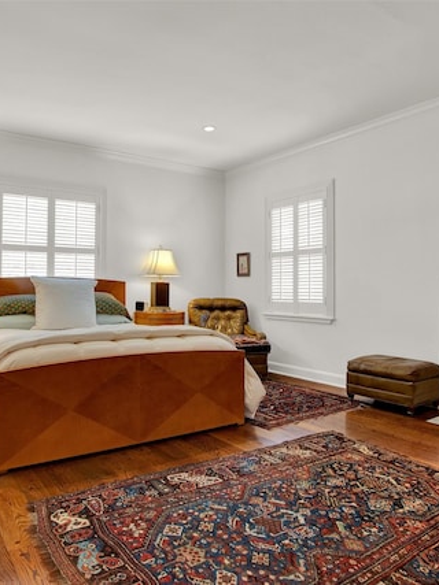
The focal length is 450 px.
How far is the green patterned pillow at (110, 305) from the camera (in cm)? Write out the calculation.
Edges: (95, 292), (131, 318)
Physical size: about 45.3 cm
Apparent size = sqrt((131 - 95)^2 + (318 - 292)^2) = 44 px
Depth = focal length * physical size / apparent size = 450 * 45.3 / 44 = 463.3 cm
